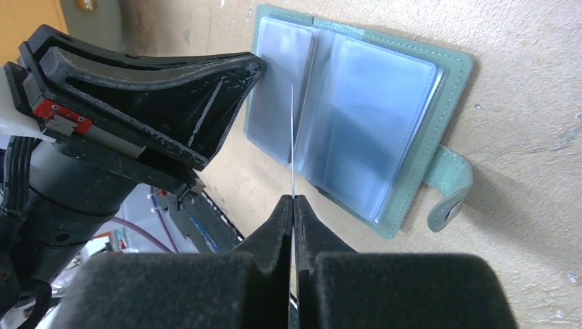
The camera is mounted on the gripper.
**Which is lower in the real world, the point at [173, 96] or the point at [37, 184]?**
The one that's lower is the point at [173, 96].

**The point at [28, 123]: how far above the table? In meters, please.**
The point at [28, 123] is 0.149 meters above the table.

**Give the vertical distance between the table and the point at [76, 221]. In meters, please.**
The point at [76, 221] is 0.143 meters above the table.

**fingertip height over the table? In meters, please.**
The tool tip's height over the table is 0.059 meters.

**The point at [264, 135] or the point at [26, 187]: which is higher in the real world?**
Of the point at [264, 135] and the point at [26, 187], the point at [26, 187] is higher.

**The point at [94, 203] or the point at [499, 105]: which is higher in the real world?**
Of the point at [94, 203] and the point at [499, 105], the point at [94, 203] is higher.

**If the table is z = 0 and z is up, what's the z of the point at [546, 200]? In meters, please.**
Measured up from the table, the point at [546, 200] is at 0.000 meters.

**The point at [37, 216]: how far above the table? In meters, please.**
Relative to the table, the height of the point at [37, 216] is 0.158 meters.

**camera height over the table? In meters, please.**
The camera is 0.148 meters above the table.

